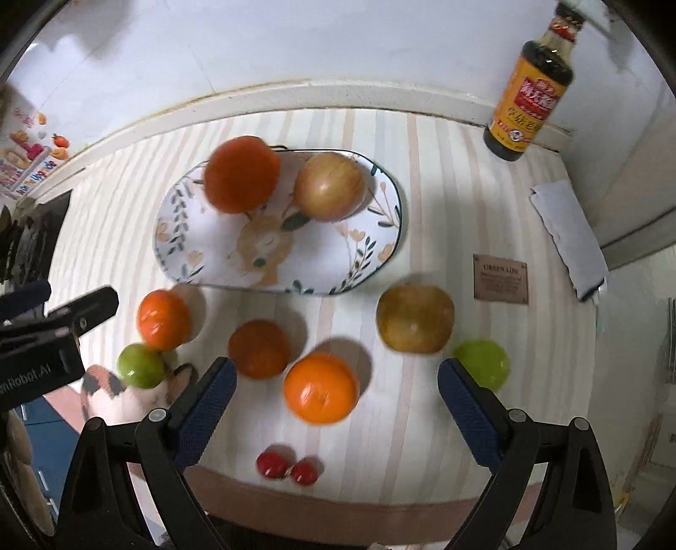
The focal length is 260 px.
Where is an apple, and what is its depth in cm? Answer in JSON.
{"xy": [330, 186], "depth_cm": 20.1}
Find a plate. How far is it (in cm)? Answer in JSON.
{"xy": [203, 253], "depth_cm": 26.1}
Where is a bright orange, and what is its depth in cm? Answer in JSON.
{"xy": [322, 389], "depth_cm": 18.7}
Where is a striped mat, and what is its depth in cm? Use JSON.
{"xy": [430, 178], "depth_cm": 26.7}
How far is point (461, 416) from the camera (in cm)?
8.0
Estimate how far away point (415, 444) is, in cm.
21.4
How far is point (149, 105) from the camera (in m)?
0.27
